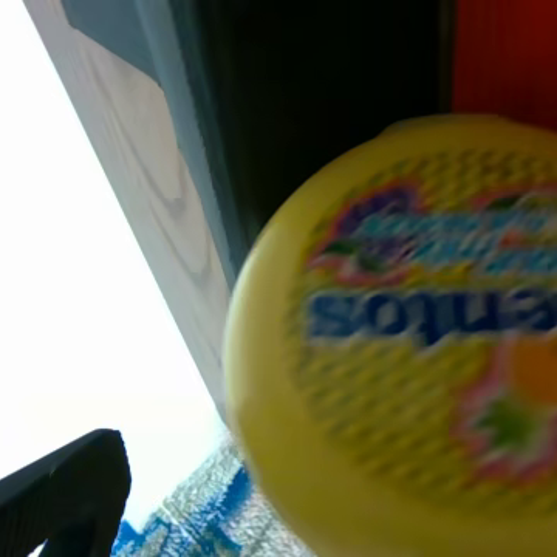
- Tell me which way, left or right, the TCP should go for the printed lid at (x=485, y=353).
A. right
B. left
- A
